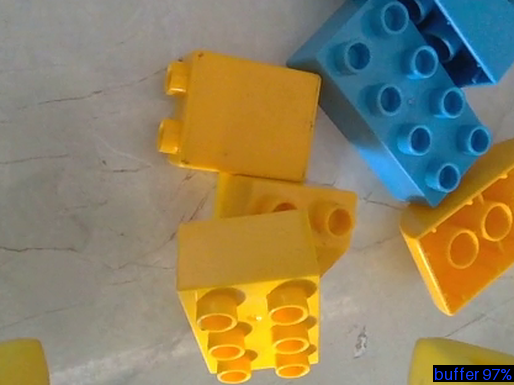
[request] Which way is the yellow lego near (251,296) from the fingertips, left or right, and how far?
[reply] right by 5 millimeters
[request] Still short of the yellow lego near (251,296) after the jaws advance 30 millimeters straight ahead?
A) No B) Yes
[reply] A
